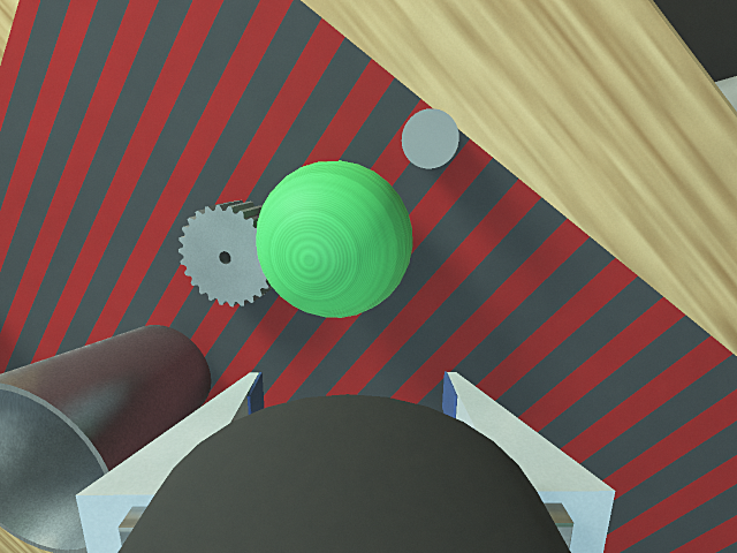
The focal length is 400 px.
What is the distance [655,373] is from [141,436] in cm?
24.7

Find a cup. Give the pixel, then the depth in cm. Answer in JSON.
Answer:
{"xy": [103, 408], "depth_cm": 17.2}

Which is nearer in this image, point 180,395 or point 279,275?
point 279,275

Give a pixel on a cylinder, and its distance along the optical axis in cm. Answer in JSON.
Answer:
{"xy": [430, 138], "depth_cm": 14.8}

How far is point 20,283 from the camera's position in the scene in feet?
0.863

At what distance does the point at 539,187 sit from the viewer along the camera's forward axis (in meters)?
0.182

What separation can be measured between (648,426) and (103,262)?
1.049 ft

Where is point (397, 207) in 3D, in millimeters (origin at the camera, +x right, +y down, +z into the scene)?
(11, -27, 156)

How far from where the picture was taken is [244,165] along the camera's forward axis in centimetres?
20.7

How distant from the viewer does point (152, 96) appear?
0.206 m

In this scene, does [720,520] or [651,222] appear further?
[720,520]

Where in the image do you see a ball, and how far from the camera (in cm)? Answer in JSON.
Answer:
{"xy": [334, 239], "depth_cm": 14.0}

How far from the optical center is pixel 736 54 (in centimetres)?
68.5

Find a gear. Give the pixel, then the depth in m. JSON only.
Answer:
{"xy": [214, 248], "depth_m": 0.200}

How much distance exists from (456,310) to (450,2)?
0.139 meters

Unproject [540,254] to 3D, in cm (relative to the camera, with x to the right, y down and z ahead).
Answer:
(8.2, -1.1, 18.9)

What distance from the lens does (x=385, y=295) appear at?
162 millimetres

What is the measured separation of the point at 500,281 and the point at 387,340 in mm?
67

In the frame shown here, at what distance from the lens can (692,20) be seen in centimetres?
71.4

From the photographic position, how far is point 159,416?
19.8 centimetres

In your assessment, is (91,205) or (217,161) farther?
(91,205)
